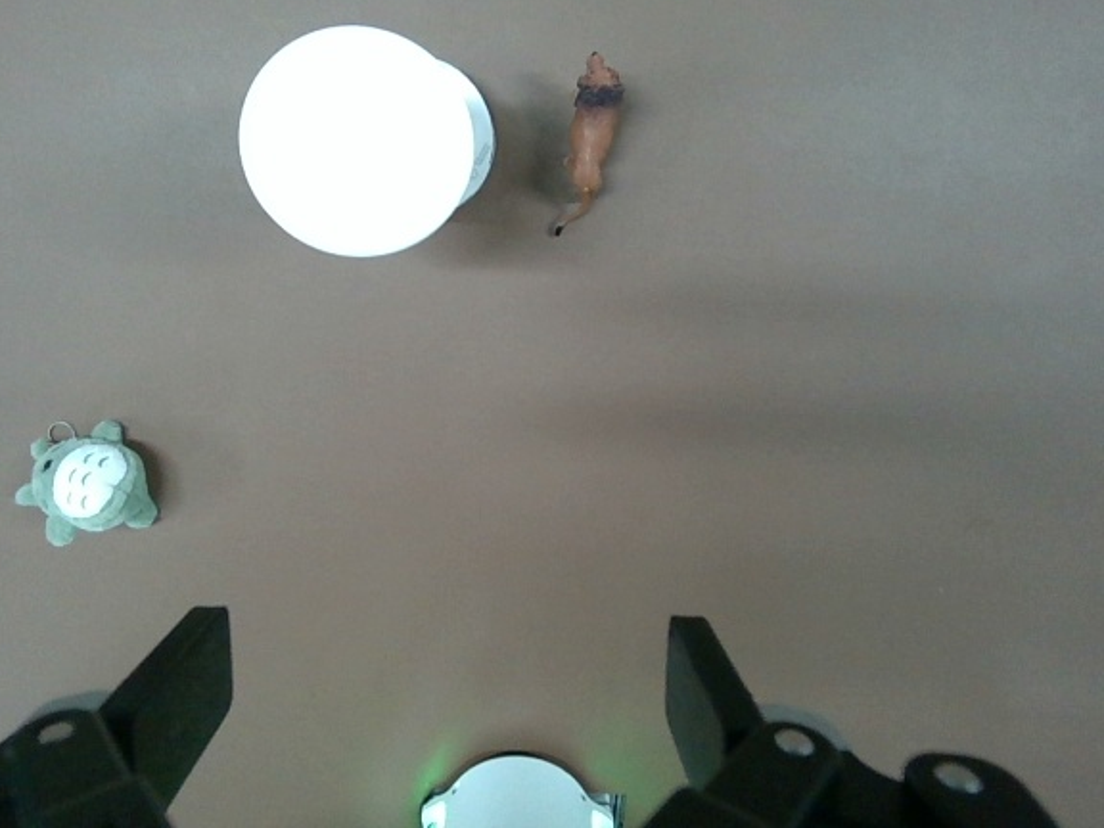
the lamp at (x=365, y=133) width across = 114 mm
